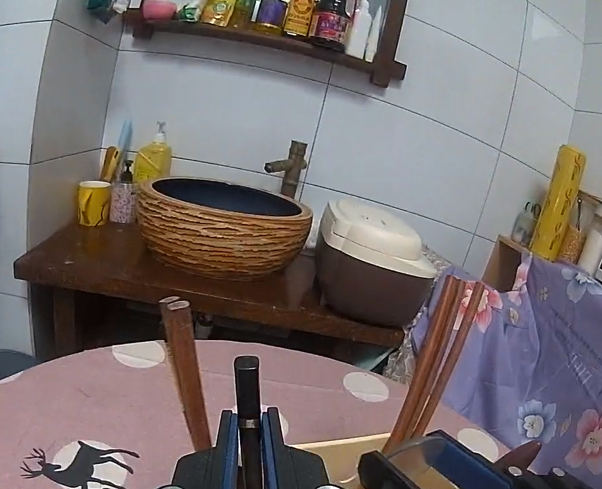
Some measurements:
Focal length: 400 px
The depth of point (x=99, y=351) is 445 millimeters.
In this image, the depth of point (x=425, y=214) is roughly 1217 millimeters.
The Euclidean distance from point (x=421, y=133) to point (x=425, y=214) measures 256 millimeters.
Point (x=305, y=195) lies at roughly 1155 millimeters from the camera.
For point (x=158, y=439) versus point (x=421, y=133), closer to the camera is point (x=158, y=439).
From where the picture was taken, point (x=145, y=81) is about 995 millimeters away.
